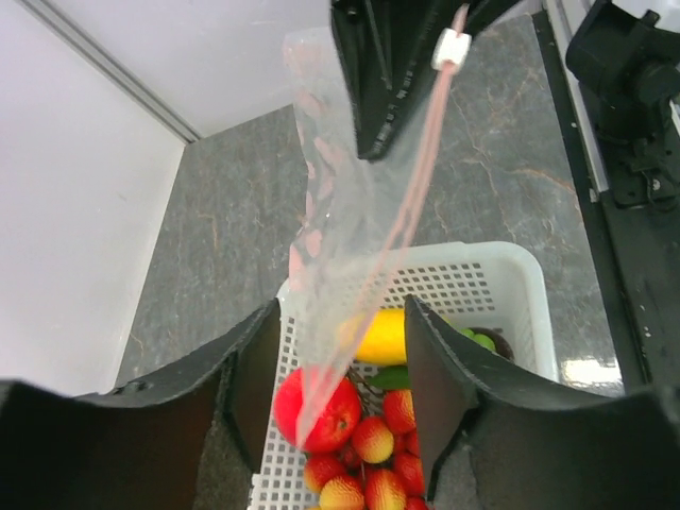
Operator: Along the viewing direction, how far away is point (116,303)?
Robot: The camera is 715mm from point (116,303).
Operator: How far does the camera sit from point (652,270)?
Robot: I'd say 387mm.
Operator: Can you tell me whether point (253,95) or point (502,342) is closer to the camera?
Robot: Should be point (502,342).
